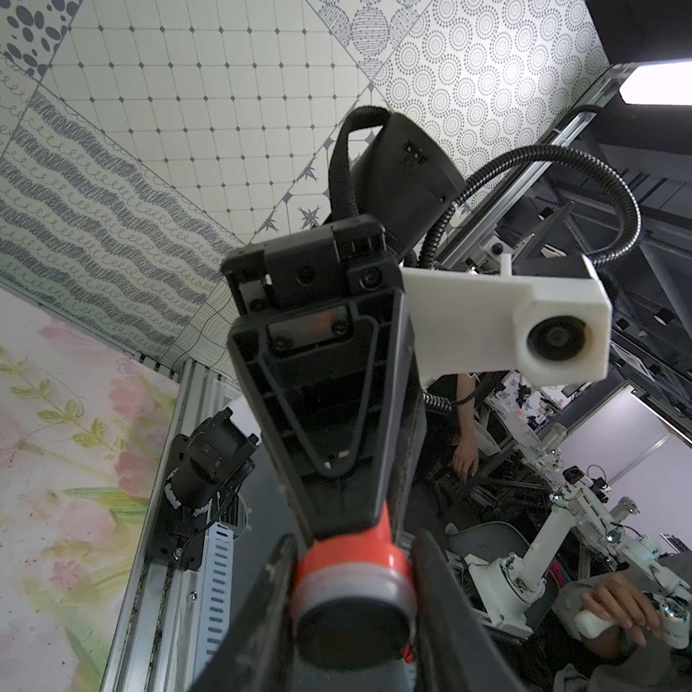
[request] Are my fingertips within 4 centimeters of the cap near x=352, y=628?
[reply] yes
